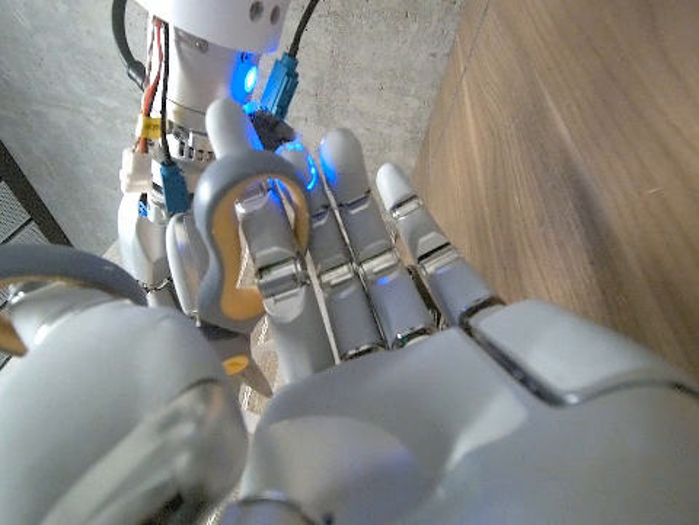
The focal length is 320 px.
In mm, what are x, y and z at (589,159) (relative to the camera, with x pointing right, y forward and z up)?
(145, 216, 57)

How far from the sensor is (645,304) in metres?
0.156

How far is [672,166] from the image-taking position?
159 millimetres

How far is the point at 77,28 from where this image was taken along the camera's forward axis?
2.762 feet

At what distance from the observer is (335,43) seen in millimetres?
807

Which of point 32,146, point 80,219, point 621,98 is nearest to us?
point 621,98

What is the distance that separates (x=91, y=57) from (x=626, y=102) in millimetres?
1238

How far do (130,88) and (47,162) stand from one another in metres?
0.587

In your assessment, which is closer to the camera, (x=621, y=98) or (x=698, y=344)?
(x=698, y=344)

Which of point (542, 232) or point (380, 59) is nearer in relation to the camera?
point (542, 232)

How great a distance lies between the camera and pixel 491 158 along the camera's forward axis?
37.9 centimetres

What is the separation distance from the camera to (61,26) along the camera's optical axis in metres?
0.844

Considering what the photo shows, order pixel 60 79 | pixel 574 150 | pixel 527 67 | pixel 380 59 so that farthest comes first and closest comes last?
pixel 60 79, pixel 380 59, pixel 527 67, pixel 574 150

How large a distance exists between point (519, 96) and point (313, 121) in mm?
701

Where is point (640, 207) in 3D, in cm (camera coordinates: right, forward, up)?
(13.8, 17.0, 2.4)

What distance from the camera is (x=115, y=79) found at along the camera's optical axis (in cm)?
92.6

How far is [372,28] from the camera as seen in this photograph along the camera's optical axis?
2.556 feet

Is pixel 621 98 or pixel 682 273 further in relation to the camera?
pixel 621 98

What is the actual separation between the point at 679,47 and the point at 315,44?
79.8 centimetres

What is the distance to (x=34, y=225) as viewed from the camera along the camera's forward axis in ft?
4.320

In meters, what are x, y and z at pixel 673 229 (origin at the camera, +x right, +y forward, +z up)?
(0.136, 0.151, 0.012)

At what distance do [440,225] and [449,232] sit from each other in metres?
0.058

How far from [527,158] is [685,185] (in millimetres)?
154
